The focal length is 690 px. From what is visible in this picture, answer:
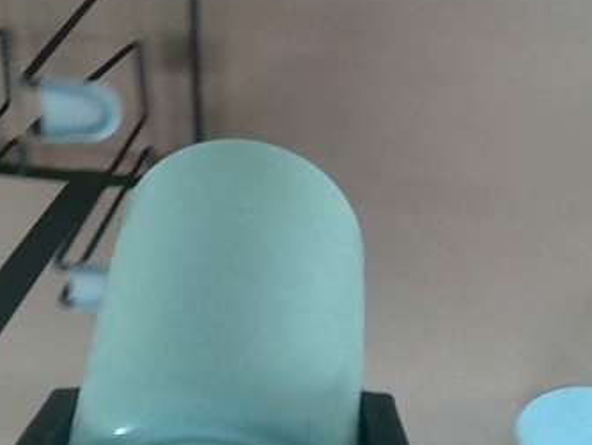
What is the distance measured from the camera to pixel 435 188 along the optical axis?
38.7cm

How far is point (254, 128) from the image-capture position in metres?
0.38

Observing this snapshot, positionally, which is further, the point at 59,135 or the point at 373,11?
the point at 373,11

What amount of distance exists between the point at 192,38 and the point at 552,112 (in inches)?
7.52

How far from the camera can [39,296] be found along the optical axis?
1.513 ft

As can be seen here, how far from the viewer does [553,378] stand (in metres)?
0.46

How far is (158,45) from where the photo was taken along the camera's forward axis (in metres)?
0.35

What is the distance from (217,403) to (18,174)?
32.3 cm

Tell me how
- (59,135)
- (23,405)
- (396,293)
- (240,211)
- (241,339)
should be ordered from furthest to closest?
(23,405), (396,293), (59,135), (240,211), (241,339)

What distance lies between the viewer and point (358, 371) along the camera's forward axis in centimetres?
15.2

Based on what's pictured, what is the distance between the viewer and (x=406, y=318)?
440 mm

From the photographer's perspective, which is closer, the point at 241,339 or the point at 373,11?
the point at 241,339

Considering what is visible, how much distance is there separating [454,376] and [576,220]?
137mm

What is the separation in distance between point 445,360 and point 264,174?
1.048ft

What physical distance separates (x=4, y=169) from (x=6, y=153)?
0.01m

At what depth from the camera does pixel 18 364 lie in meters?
0.50

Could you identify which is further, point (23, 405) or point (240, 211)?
point (23, 405)

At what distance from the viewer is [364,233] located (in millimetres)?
408

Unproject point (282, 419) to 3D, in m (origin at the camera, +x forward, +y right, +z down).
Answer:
(0.123, -0.002, 0.034)

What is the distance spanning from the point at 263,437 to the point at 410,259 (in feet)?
1.00

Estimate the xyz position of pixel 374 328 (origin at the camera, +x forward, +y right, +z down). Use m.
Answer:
(0.447, 0.050, 0.068)

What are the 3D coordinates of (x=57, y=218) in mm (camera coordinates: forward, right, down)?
(356, -125, -2)

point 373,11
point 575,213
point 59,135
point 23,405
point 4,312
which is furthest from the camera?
point 23,405
